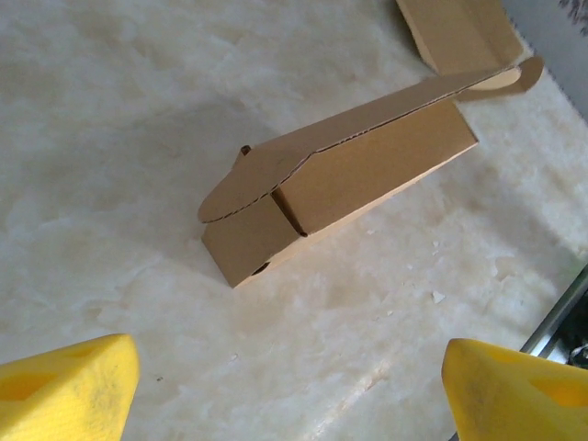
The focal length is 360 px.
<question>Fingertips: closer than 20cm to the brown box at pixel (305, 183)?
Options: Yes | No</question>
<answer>Yes</answer>
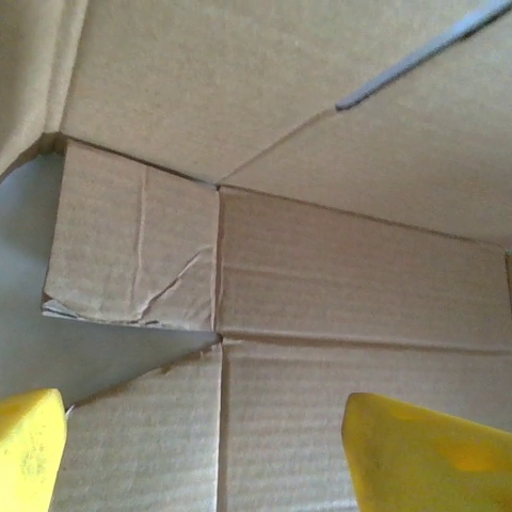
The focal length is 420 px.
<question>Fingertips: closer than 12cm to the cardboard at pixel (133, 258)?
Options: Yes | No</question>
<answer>Yes</answer>
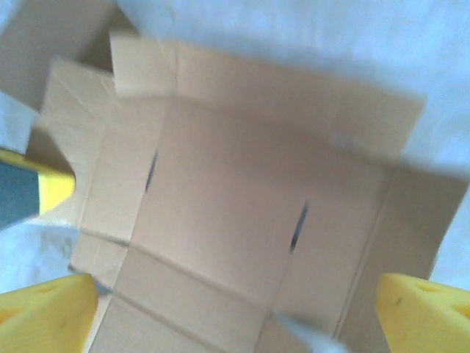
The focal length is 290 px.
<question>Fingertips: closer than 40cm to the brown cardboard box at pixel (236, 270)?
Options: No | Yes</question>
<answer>Yes</answer>
